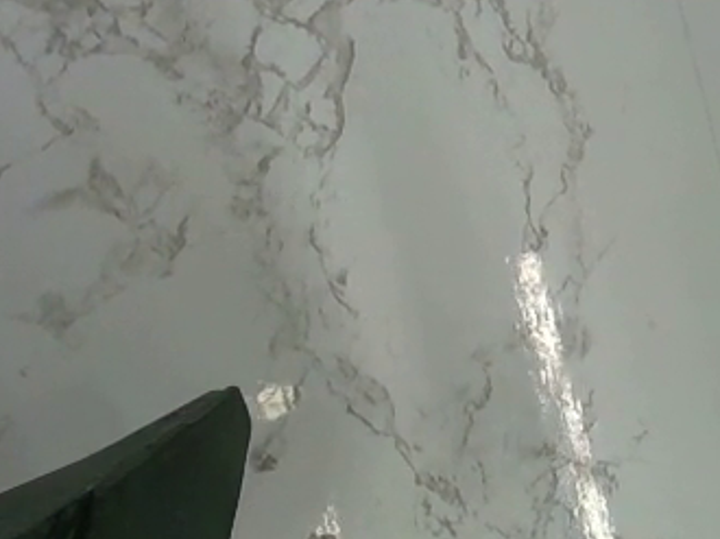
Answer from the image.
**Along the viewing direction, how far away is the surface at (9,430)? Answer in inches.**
7.3 in.

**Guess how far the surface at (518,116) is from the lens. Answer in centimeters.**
24.5 cm.

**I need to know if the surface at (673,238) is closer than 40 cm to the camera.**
Yes.

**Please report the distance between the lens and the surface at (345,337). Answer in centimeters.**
21.5 cm.

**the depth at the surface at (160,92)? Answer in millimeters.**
206 mm.

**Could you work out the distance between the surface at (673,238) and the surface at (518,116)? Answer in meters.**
0.066 m.

